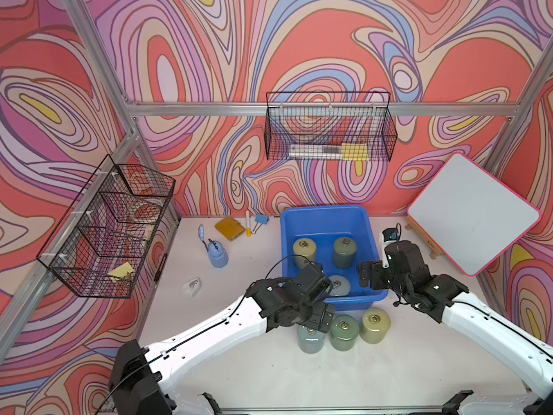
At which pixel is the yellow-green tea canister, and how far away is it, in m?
(376, 321), 0.836 m
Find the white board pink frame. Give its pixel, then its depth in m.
(472, 217), 1.143 m
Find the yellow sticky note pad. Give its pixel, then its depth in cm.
(231, 229), 117.3 cm
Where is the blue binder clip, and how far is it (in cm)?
(260, 219), 120.7 cm
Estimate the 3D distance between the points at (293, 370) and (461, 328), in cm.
49.2
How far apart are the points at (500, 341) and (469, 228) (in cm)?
60.2
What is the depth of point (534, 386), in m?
0.433
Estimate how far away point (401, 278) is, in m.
0.619
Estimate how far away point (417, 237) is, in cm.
115.4
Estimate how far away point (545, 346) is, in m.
0.452
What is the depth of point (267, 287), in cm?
53.4
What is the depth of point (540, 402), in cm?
43.6
